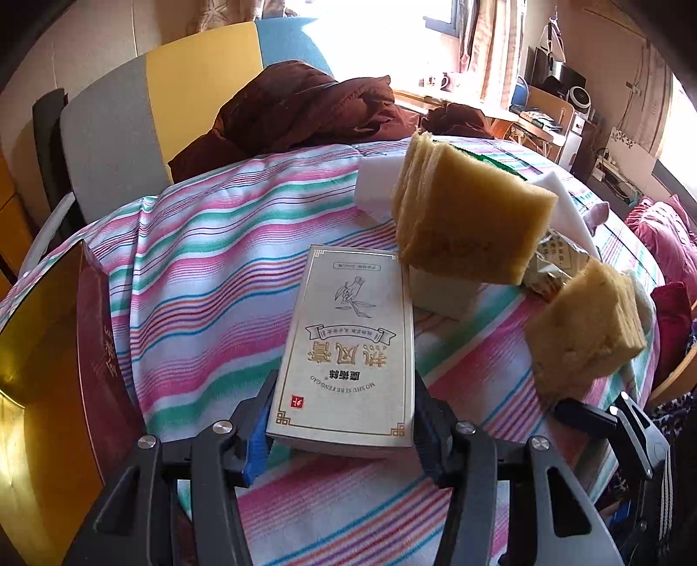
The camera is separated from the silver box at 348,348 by 102 millimeters.
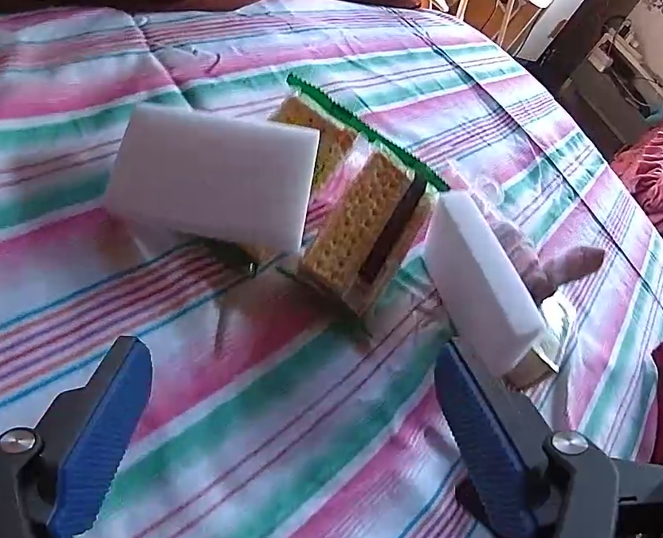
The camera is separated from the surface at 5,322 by 175 millimeters.
